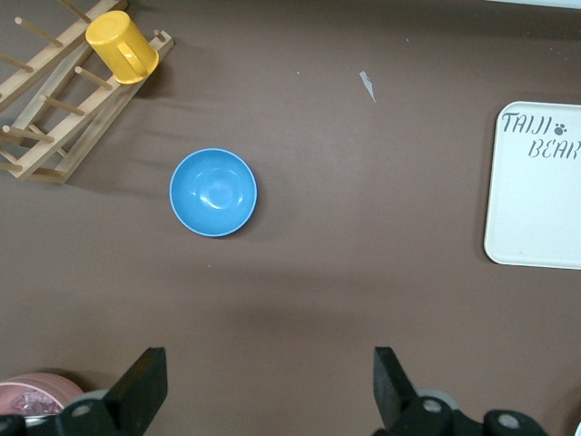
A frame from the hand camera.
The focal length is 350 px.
how wide the blue bowl seen at 212,186 is? Answer in meters. Tell me briefly.
Probably around 0.134 meters.

Tell me how far it is between the pink bowl seen at 59,388 and the blue bowl seen at 212,186. Answer in meters. Tell me briefly.
The distance is about 0.401 meters.

